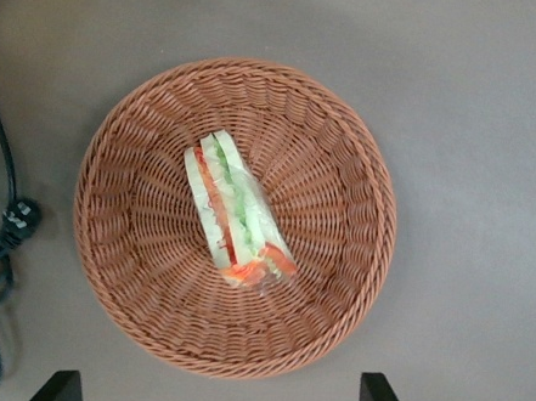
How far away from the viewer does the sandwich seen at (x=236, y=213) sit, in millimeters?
Around 372mm.

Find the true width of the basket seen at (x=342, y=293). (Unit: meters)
About 0.293m, judging by the image.

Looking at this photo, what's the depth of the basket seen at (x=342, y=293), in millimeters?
Close to 441mm.

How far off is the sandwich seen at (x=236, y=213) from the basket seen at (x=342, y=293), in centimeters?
Looks like 13.8cm.

